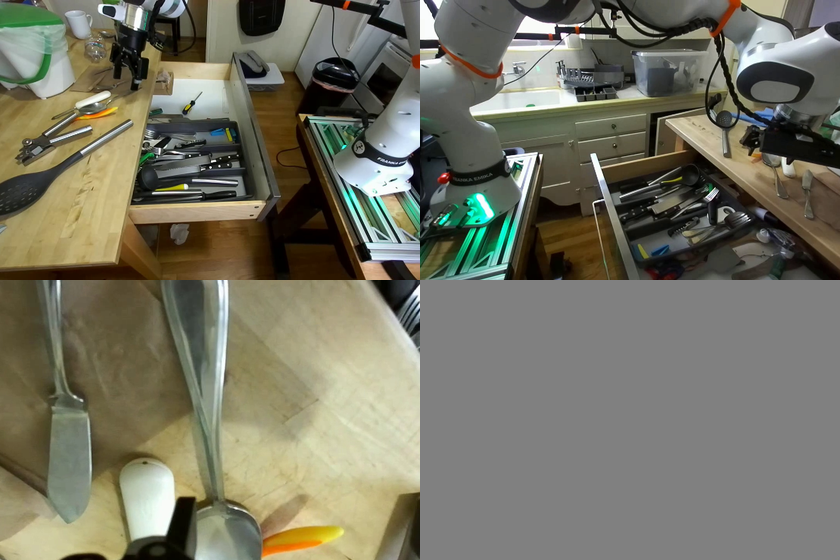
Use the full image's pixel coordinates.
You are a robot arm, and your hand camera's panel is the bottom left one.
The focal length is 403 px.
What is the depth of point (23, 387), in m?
0.18
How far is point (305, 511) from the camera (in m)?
0.26
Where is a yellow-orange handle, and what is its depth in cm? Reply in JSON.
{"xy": [303, 539], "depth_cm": 24.3}
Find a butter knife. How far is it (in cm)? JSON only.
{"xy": [69, 458], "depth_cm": 20.8}
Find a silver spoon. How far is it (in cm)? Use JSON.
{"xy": [228, 541], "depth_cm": 25.7}
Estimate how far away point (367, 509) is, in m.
0.26
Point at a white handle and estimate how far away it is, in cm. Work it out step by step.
Pixel: (146, 497)
Opposite edges: (122, 502), (174, 493)
Size in pixels = sqrt((174 - 122)^2 + (502 - 493)^2) = 53 px
Real size ≈ 3.0 cm
Depth = focal length * real size / size in pixels = 403 * 3.0 / 53 = 22.8 cm
